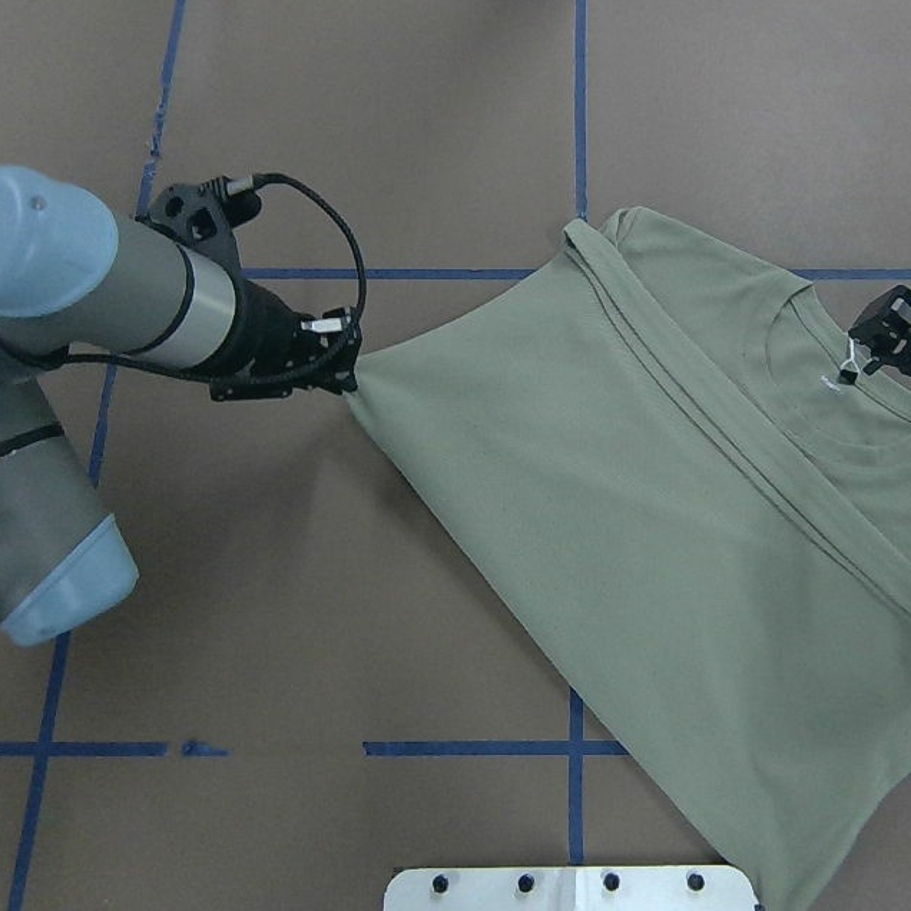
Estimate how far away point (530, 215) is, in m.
0.93
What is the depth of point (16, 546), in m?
0.55
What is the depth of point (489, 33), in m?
0.99
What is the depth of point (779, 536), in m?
0.81
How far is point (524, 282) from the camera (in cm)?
88.3
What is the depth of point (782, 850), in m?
0.71
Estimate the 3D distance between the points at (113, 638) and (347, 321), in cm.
32.5
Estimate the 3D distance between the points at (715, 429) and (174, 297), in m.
0.44
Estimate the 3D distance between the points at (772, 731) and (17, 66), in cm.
92.9
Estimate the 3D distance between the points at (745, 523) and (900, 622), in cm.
14.2
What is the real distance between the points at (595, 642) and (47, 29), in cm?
80.0
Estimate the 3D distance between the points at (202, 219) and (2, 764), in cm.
44.0
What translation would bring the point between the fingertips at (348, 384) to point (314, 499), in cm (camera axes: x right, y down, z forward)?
-3.3, 9.4, 1.8
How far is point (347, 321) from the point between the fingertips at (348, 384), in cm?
10.7
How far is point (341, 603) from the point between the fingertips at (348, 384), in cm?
17.4
